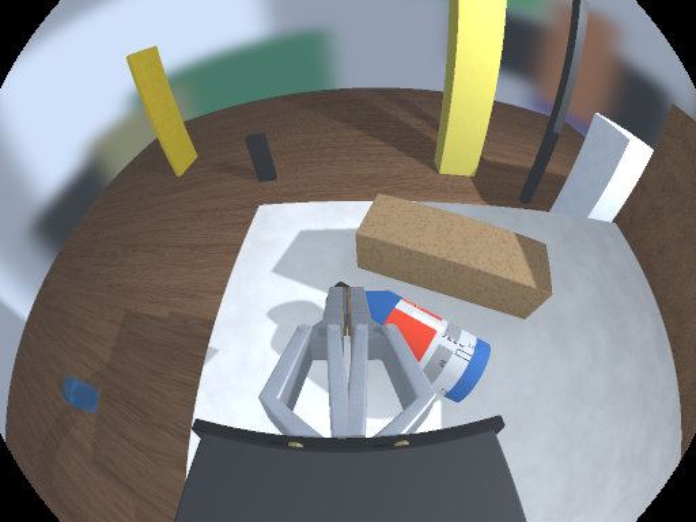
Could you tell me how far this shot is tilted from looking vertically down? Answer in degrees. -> 37°
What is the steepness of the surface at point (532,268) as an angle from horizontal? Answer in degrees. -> 0°
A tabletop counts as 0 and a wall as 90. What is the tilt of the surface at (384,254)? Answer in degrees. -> 90°
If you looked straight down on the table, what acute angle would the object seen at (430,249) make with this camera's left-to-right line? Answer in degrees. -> 24°
